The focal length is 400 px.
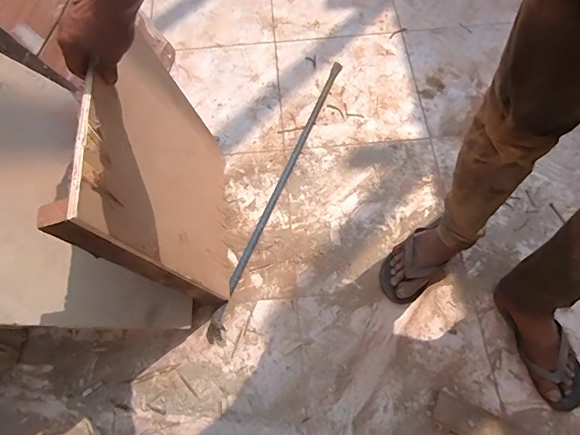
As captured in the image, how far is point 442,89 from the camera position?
1150 millimetres

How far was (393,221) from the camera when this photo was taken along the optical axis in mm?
1005

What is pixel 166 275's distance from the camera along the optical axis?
66.9cm

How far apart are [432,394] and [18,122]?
35.77 inches

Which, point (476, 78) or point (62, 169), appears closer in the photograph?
point (62, 169)

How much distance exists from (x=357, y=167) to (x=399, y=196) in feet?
0.440

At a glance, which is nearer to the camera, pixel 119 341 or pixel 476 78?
pixel 119 341

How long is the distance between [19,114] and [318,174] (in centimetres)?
67.0

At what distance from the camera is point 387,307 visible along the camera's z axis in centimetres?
91.9

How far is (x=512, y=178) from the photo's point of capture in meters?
0.675

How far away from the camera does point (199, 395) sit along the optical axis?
855 mm

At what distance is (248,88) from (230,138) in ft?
0.583

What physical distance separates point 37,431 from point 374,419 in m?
0.681

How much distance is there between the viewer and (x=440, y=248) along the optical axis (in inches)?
35.91

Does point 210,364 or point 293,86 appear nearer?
point 210,364

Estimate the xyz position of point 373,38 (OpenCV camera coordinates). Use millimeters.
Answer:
(263, -563, 1248)

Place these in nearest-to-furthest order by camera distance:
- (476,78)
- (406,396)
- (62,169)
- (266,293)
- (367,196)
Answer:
1. (62,169)
2. (406,396)
3. (266,293)
4. (367,196)
5. (476,78)

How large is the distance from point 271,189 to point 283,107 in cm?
26.6

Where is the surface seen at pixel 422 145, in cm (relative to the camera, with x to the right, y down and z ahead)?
(36.0, -19.7, 108.9)

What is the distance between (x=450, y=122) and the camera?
1.111 meters

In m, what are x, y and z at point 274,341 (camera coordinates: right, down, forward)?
(-0.035, 0.272, 0.898)

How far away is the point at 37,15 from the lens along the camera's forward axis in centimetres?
80.5

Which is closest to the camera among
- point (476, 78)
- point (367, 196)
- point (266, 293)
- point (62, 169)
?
point (62, 169)
